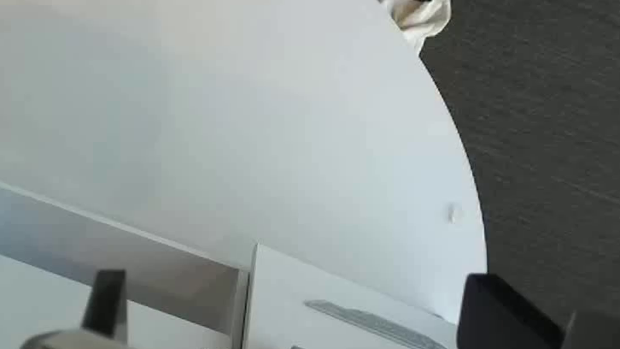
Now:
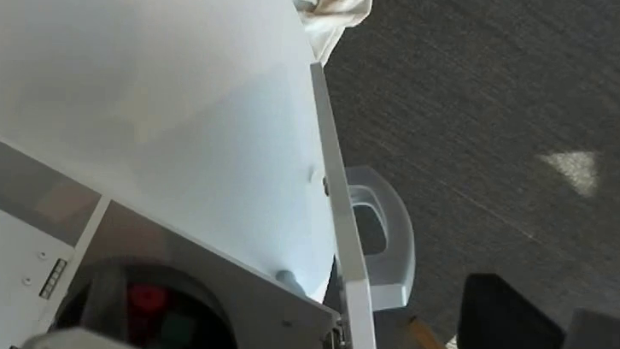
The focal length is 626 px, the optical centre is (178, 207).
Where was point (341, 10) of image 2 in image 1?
[419, 21]
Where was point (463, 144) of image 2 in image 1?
[572, 135]
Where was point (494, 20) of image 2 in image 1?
[587, 2]
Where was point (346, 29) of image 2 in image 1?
[427, 39]
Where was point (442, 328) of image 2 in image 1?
hidden
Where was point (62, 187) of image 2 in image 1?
[198, 268]
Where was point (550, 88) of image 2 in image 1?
out of view
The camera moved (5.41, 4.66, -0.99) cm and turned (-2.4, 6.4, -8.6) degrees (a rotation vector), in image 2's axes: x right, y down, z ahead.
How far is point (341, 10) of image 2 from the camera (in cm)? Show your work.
Match in image 1: (419, 21)
Lens distortion: small
With the camera's turn undone = (419, 21) rotated by (2.4, -6.4, 8.6) degrees = (370, 32)
Shift in x = 370 - 341 = 29 px
Pixels from centre = 370 - 178 = 192 px
Depth = (focal length × move right - pixels from centre × move ahead) / shift = (626 × 5.41 - 192 × (-0.99)) / 29 = (3386.66 - (-190.08)) / 29 = 3576.74 / 29 = 123.3 cm
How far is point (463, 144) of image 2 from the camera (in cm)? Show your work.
Match in image 1: (572, 135)
Lens distortion: small
With the camera's turn undone = (572, 135) rotated by (2.4, -6.4, 8.6) degrees = (490, 165)
Shift in x = 490 - 463 = 27 px
Pixels from centre = 490 - 178 = 312 px
Depth = (focal length × move right - pixels from centre × move ahead) / shift = (626 × 5.41 - 312 × (-0.99)) / 27 = (3386.66 - (-308.88)) / 27 = 3695.54 / 27 = 136.9 cm
